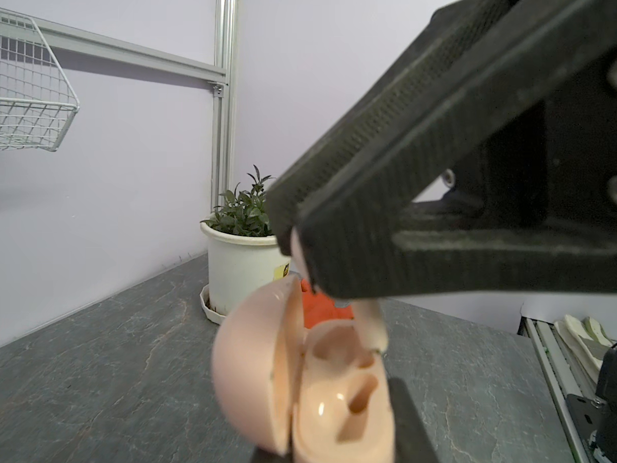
**Question:** Guess how far the pale pink charging case at (339, 413) is from the lens. [centimetres]
**Answer:** 7.1 cm.

**Question:** Is the surface at (466, 280) at less than 10 cm from the camera? Write 1 for yes and 0 for no.
**Answer:** 1

**Question:** Distance between the surface at (82, 321) and the pale pink charging case at (339, 413) please
[centimetres]
**Answer:** 60.4 cm.

**Question:** Is the surface at (178, 426) more distant from the camera than 20 cm? Write 1 for yes and 0 for no.
**Answer:** 1

